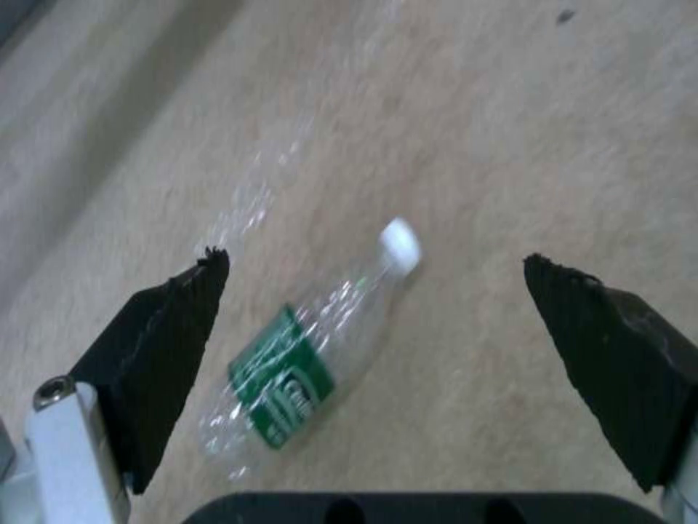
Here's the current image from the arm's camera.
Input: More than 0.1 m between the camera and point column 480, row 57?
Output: yes
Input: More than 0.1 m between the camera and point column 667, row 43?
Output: yes
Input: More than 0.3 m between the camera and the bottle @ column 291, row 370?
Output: no
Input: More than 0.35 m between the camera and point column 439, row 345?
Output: no
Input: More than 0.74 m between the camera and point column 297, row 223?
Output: no
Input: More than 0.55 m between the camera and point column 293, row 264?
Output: no
